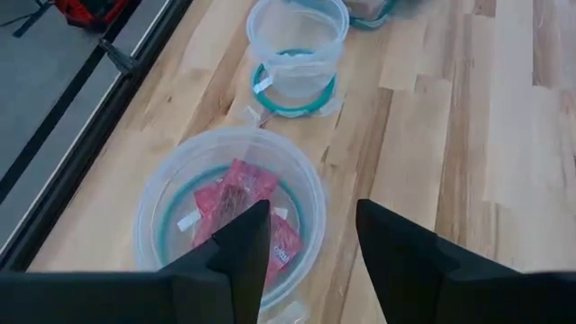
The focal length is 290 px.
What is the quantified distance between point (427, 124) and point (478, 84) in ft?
0.305

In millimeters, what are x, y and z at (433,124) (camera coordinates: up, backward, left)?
(47, -342, -168)

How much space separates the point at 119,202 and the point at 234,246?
1.055ft

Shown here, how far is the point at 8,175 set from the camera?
1384mm

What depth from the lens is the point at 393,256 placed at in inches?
3.05

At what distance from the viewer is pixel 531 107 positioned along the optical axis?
13.41 inches

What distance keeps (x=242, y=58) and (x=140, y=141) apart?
7.00 inches

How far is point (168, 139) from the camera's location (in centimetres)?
36.5

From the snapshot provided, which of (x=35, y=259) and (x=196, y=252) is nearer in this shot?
(x=196, y=252)

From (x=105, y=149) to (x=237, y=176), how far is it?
0.191 metres

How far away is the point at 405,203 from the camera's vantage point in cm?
30.3

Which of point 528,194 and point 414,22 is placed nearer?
point 528,194

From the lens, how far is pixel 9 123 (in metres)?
1.524

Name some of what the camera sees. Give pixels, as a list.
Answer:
- tub (230, 211)

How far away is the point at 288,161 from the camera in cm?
27.8

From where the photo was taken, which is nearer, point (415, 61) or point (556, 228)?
point (556, 228)

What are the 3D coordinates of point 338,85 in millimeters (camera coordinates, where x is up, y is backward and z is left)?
(102, -377, -63)

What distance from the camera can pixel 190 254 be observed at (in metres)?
0.065
